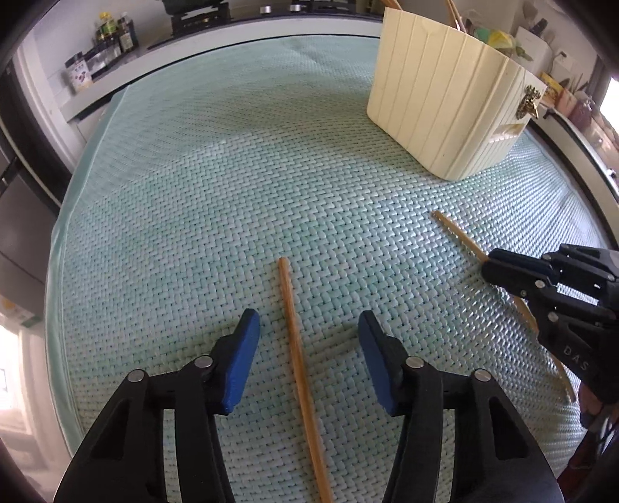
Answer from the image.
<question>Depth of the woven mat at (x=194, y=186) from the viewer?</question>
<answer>16.5 cm.</answer>
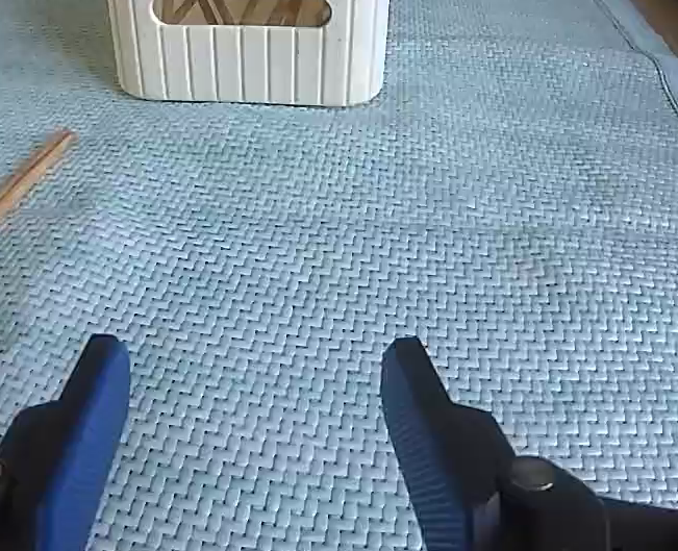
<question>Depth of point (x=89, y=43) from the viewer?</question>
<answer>41.5 cm.</answer>
